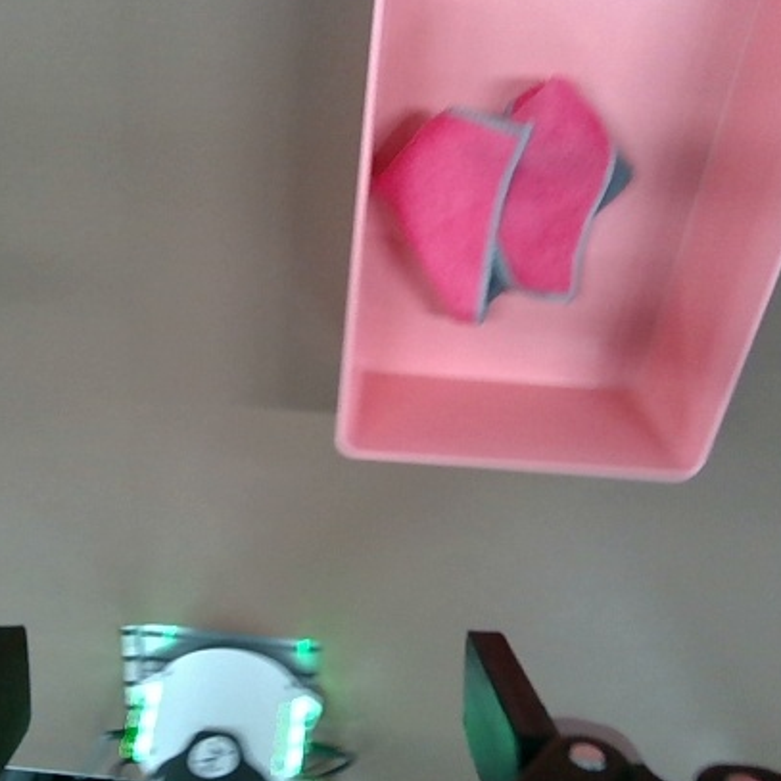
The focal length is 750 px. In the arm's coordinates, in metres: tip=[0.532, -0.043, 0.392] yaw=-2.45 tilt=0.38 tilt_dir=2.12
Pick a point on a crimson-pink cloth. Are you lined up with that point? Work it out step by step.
Crimson-pink cloth: pixel (446, 183)
Spot straight below the gripper: (314, 192)
Error right in the image ≈ 0.084 m
Error up in the image ≈ 0.016 m
Image right, in the arm's axes = (cos(yaw), sin(yaw)) = (cos(-2.45), sin(-2.45)) = (-0.770, -0.638)
Image up, in the arm's axes = (-sin(yaw), cos(yaw)) = (0.638, -0.770)
Move = error right · image right + error up · image up = 0.084 · (-0.770, -0.638) + 0.016 · (0.638, -0.770) = (-0.054, -0.066) m
Target = tip + move = (0.532, -0.043) + (-0.054, -0.066) = (0.478, -0.109) m
Distance to move = √((-0.054)² + (-0.066)²) = 0.085 m
Lined up (within 0.02 m)? 0.085 ≥ 0.02, so no
